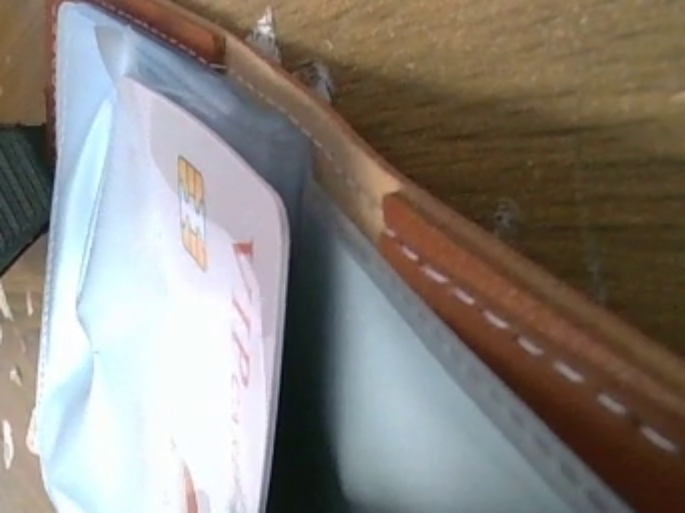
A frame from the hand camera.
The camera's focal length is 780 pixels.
- the spot at pixel 56,380 range from camera: 0.13 meters
- which nearer the spot at pixel 108,504 vs the spot at pixel 348,112: the spot at pixel 348,112
- nearer to lens (the spot at pixel 310,270 / the spot at pixel 156,22): the spot at pixel 310,270
- front-most of the spot at pixel 120,228, the spot at pixel 424,72: the spot at pixel 424,72
- line length the spot at pixel 156,22 to the spot at pixel 108,504: 0.07 meters
